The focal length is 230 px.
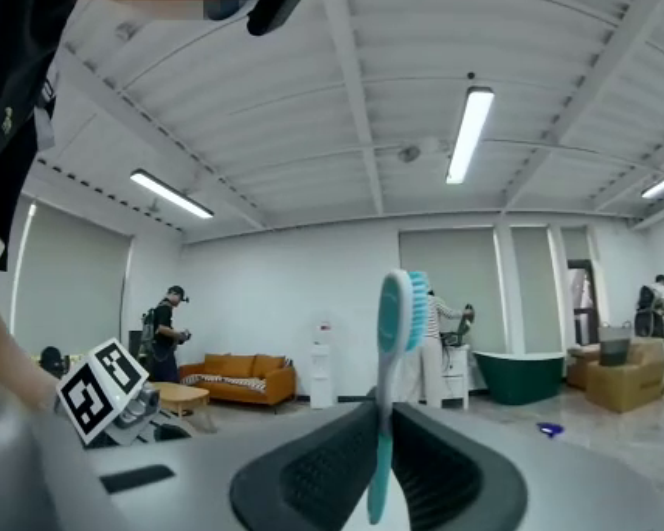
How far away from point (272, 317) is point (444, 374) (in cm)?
257.4

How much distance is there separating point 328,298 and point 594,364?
3.482 meters

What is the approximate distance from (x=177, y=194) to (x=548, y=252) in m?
5.124

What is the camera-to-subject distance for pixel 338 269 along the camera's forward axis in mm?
3493

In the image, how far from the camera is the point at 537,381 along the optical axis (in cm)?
182.8

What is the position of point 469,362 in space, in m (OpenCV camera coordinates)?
(1.754, 1.260, 2.528)

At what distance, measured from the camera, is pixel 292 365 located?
3276mm

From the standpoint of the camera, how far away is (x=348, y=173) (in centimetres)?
279.8

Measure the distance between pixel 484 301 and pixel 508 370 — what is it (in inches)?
45.16

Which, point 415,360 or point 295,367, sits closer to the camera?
point 415,360

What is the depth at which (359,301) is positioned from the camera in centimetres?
327.6

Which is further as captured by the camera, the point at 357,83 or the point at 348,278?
the point at 348,278

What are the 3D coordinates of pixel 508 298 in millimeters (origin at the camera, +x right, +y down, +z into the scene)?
(2484, 436, 2708)

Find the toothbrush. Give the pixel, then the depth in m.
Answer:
[387,398], 0.096 m

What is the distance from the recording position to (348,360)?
3089 mm

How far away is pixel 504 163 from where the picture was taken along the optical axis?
2.238m

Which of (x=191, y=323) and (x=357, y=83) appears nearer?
(x=357, y=83)

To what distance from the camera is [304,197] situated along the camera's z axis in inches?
133.48
